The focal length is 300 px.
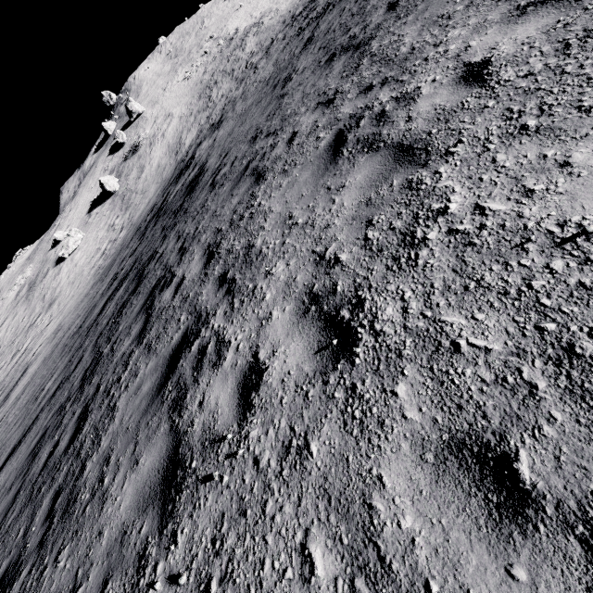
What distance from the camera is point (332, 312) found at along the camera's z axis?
105 inches

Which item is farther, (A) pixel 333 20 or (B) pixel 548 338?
(A) pixel 333 20

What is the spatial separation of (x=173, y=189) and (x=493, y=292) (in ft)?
69.5

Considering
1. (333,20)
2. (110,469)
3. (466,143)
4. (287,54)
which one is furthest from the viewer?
(287,54)

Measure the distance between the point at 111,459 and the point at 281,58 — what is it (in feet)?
68.6

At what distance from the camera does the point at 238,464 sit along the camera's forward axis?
7.87 ft

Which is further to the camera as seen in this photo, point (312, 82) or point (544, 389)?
point (312, 82)

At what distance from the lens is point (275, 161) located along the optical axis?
6496mm

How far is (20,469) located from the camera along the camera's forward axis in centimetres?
684

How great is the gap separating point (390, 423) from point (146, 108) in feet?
198

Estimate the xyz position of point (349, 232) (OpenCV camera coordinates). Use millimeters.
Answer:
(568, -686, 3160)

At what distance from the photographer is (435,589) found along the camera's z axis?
1.29m

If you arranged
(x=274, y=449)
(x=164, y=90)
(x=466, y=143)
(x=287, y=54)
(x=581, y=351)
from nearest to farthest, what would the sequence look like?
(x=581, y=351)
(x=274, y=449)
(x=466, y=143)
(x=287, y=54)
(x=164, y=90)

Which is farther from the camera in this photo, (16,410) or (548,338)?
(16,410)

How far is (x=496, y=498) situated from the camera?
1320mm

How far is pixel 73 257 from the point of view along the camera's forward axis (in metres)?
34.3

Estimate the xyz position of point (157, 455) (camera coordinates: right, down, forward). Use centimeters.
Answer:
(-151, 172, 321)

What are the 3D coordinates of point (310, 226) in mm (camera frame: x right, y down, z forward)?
(183, -893, 3785)

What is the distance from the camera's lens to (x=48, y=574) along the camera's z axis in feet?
11.0

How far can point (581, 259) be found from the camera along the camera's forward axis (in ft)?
5.32

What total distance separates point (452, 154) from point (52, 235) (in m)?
56.6

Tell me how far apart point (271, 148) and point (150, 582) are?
7854 mm

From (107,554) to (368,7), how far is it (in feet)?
43.2
